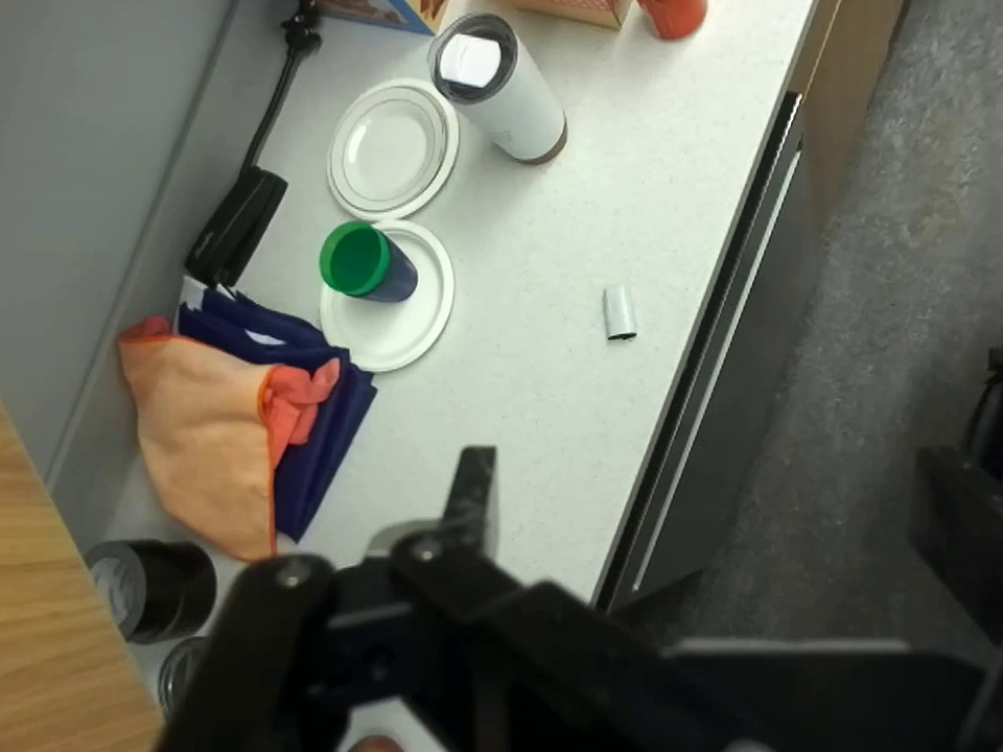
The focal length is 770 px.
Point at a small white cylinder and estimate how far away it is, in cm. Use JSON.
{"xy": [617, 311], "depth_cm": 74.5}
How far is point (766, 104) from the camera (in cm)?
73.9
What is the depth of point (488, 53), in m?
0.694
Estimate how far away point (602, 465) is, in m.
0.740
